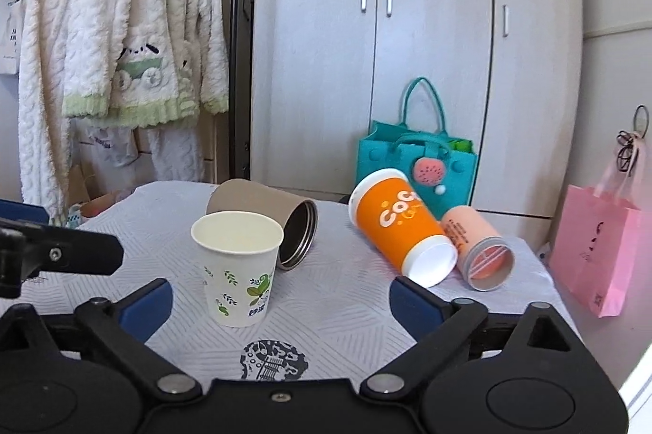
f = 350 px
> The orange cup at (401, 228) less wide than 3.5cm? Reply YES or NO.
NO.
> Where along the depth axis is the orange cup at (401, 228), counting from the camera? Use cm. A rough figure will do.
About 34cm.
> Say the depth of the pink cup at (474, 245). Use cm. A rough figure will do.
About 32cm.
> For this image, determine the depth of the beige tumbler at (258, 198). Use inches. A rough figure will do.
About 14in.
